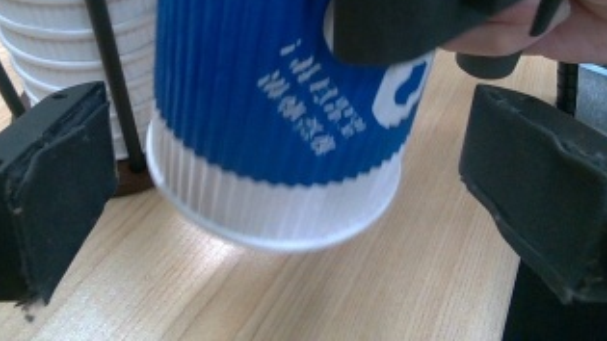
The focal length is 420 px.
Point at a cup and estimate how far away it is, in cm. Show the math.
Pixel: (280, 126)
Opposite edges: (156, 53), (425, 70)
Apparent span = √((425 - 156)² + (70 - 53)²) = 270 px
Real span ≈ 5.9 cm
Depth = focal length × real span / apparent span = 420 × 5.9 / 270 = 9.2 cm
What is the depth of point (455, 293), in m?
0.185
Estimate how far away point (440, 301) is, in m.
0.183
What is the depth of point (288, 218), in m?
0.100
